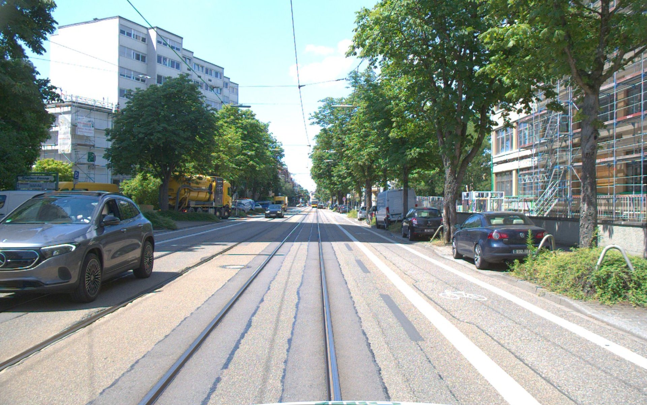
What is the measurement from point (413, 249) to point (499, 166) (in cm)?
3677

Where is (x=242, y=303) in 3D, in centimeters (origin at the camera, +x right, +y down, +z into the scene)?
(-132, 152, 836)

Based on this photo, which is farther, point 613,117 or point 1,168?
point 613,117

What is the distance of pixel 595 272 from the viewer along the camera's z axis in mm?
9074

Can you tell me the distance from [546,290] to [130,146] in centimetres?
3717

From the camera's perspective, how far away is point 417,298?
8.95 m

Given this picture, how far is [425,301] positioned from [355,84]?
43533 millimetres

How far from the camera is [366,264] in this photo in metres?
13.8

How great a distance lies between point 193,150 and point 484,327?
1593 inches

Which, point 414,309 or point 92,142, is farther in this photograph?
point 92,142

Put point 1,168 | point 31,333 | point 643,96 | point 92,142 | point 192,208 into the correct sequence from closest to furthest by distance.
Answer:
point 31,333 < point 1,168 < point 643,96 < point 192,208 < point 92,142

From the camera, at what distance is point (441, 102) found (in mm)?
18619

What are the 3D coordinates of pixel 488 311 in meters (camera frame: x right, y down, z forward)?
(2.37, 1.59, 8.08)

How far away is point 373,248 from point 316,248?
2182mm

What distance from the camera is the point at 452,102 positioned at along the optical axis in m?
18.8

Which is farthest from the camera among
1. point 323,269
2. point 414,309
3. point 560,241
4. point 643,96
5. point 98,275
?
point 643,96

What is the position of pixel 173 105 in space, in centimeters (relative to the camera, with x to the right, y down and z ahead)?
(-1180, -678, 4127)

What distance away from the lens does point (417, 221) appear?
24651 mm

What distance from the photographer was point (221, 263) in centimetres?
1340

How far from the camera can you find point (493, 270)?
13763 millimetres

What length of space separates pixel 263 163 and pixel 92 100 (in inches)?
1015

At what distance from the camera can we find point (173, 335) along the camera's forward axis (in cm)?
627

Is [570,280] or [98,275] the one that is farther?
[570,280]
